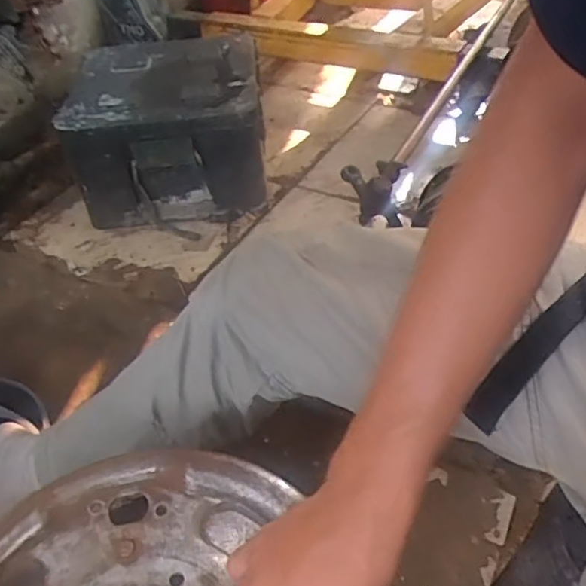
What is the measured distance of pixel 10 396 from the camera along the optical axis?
79.9cm

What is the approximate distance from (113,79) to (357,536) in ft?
3.376

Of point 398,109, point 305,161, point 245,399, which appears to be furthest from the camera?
point 398,109

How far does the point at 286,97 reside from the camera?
1545mm

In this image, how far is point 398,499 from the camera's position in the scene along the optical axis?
0.316 metres

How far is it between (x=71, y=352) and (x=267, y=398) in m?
0.456

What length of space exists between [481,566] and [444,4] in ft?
4.398

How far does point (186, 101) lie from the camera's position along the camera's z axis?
1036 millimetres

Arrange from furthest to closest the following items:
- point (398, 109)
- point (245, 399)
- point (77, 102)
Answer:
1. point (398, 109)
2. point (77, 102)
3. point (245, 399)

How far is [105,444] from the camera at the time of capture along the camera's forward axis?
1.952 feet

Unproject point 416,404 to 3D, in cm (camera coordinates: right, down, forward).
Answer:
(6.6, 6.0, 31.9)

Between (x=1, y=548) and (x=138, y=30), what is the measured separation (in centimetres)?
140.2

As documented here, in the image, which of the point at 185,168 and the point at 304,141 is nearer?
the point at 185,168

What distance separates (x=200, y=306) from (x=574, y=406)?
0.338 m

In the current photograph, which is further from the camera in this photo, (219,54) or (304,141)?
(304,141)

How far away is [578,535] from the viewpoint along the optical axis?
0.379 metres

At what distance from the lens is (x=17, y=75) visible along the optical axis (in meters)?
1.127

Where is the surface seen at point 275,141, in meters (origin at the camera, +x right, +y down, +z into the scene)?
(-0.042, -0.359, 1.409)

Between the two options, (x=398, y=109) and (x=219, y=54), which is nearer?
(x=219, y=54)

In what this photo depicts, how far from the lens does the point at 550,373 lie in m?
0.378

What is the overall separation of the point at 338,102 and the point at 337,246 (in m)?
1.100

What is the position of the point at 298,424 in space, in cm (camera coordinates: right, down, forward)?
(0.7, 17.0, 76.8)

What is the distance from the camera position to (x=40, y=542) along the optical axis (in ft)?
1.412
